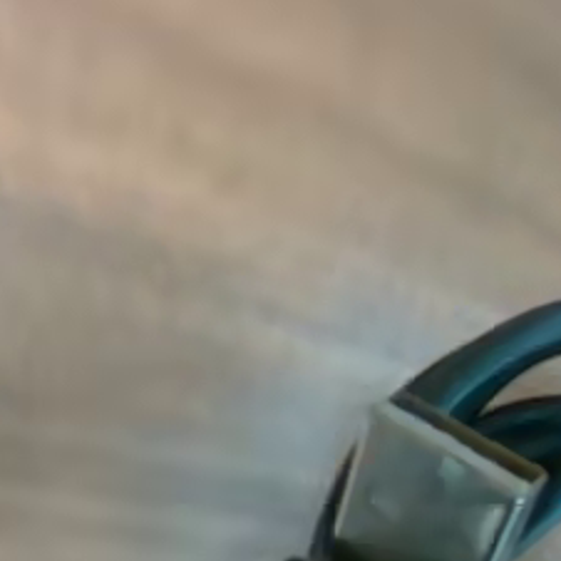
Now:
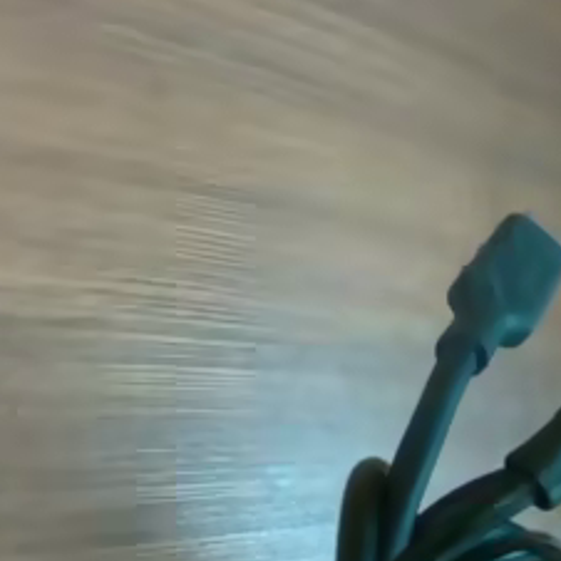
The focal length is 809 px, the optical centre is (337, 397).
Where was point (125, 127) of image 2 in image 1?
[330, 56]
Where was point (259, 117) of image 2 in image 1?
[472, 82]
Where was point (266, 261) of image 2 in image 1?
[440, 241]
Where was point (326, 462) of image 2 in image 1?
hidden
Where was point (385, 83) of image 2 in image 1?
out of view
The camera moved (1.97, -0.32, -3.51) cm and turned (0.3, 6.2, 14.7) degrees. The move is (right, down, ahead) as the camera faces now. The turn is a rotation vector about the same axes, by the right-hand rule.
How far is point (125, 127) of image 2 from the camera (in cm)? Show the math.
In image 1: (330, 56)
Lens distortion: small
Without the rotation = (330, 56) rotated by (-0.3, -6.2, -14.7) degrees = (156, 81)
Shift in y = 81 - 127 = -46 px
Pixels from centre = 81 - 397 = -316 px
Depth = (focal length * move down - pixels from centre * move ahead) / shift = (809 * (-0.32) - (-316) * (-3.51)) / (-46) = (-258.88 - 1109.16) / (-46) = -1368.04 / (-46) = 29.7 cm
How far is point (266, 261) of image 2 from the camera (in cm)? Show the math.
In image 1: (440, 241)
Lens distortion: small
Without the rotation = (440, 241) rotated by (-0.3, -6.2, -14.7) degrees = (311, 236)
Shift in x = 311 - 266 = 45 px
Pixels from centre = 311 - 337 = -26 px
Depth = (focal length * move right - pixels from centre * move ahead) / shift = (809 * 1.97 - (-26) * (-3.51)) / 45 = (1593.73 - 91.26) / 45 = 1502.47 / 45 = 33.4 cm
